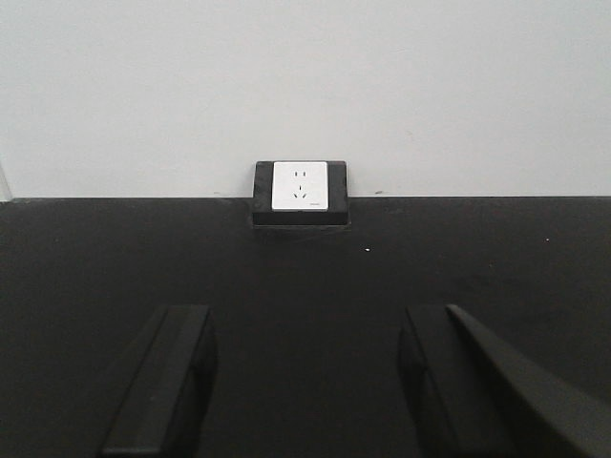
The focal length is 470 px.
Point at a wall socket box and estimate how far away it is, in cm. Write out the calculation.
Pixel: (298, 193)
Endpoints: (253, 193), (347, 193)
Apparent size = 347 − 253 = 94 px
True size ≈ 14.6 cm
Depth = focal length × true size / apparent size = 470 × 14.6 / 94 = 73.0 cm
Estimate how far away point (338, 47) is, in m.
0.676
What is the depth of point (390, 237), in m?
0.694
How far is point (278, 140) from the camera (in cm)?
75.2
